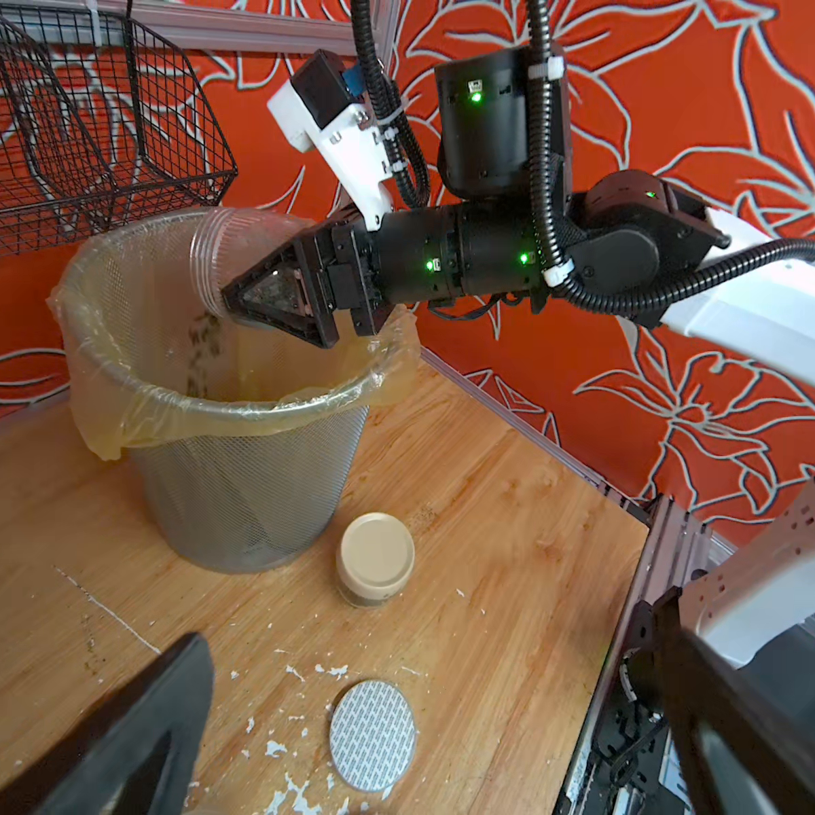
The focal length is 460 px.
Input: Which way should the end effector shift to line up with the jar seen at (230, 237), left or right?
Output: Left
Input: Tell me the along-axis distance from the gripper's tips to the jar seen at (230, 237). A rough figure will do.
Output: 16 in
